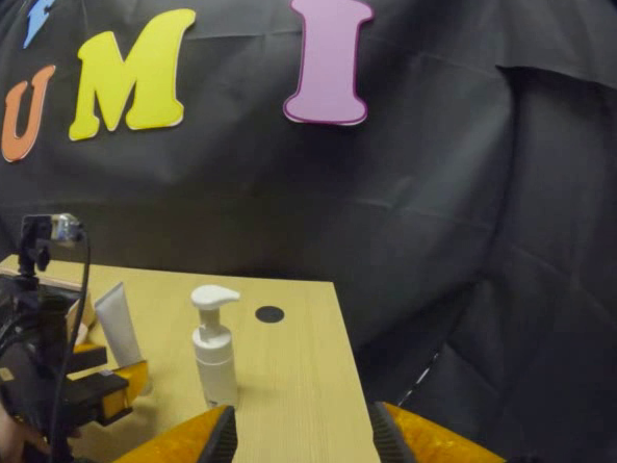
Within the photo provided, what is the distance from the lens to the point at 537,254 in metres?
0.675

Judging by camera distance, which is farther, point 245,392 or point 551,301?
point 551,301

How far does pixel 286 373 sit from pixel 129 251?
21.84 inches

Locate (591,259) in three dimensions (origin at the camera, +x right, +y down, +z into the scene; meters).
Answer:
(0.587, 0.030, 0.530)

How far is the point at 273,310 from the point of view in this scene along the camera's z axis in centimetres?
66.4

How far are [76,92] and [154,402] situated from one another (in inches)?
31.74

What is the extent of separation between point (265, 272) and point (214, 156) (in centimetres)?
33.2

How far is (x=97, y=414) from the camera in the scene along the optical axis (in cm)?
21.8

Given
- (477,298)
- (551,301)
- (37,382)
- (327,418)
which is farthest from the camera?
(477,298)

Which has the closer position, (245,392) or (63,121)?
(245,392)

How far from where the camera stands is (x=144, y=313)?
1.960ft

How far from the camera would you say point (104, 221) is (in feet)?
2.472

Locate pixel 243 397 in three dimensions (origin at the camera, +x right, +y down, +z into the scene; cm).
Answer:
(-9.0, 26.0, 41.9)

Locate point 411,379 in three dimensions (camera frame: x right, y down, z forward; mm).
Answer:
(340, 522, 968)

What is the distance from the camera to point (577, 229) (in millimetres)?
572

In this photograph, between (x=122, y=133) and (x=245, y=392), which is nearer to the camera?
(x=245, y=392)

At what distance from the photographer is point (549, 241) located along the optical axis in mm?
644

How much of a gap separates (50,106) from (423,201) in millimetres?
972

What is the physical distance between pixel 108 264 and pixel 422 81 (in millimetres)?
926

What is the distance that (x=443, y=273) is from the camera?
840 mm

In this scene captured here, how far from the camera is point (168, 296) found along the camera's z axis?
0.678 m

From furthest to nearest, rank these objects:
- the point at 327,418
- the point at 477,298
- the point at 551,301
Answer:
the point at 477,298
the point at 551,301
the point at 327,418

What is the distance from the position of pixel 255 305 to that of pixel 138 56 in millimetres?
703
